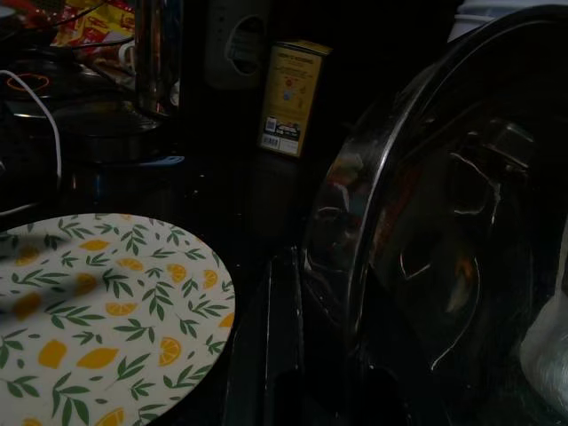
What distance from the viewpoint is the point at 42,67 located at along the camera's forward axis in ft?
1.742

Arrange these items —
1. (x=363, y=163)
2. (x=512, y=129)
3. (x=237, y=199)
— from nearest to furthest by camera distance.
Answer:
1. (x=363, y=163)
2. (x=512, y=129)
3. (x=237, y=199)

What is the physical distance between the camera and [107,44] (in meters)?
0.611

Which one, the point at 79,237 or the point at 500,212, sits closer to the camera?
the point at 500,212

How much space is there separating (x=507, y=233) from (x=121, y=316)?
0.733 feet

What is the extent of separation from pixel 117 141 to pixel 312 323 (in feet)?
1.268

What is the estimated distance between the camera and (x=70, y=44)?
60.5 centimetres

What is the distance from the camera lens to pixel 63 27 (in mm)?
600

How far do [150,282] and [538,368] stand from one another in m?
0.233

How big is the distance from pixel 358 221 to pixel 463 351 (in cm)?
11.4

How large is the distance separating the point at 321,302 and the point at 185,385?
0.159 meters

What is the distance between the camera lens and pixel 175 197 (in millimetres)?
375

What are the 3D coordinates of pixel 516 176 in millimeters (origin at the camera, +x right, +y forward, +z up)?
(93, 145, 12)

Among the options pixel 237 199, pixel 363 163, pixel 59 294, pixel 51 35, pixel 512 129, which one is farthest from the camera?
pixel 51 35

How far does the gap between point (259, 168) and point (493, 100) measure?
36.9 centimetres

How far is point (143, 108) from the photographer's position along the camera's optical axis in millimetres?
452

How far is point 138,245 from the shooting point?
294 mm

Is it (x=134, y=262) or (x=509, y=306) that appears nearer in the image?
(x=509, y=306)

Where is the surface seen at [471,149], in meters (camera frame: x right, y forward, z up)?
(0.070, 0.135, 0.021)

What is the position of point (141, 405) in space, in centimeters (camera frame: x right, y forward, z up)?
(-7.3, 18.4, -10.2)

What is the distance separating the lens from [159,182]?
394 millimetres

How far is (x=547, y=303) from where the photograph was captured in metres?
0.156

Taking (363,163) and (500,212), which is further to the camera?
(500,212)
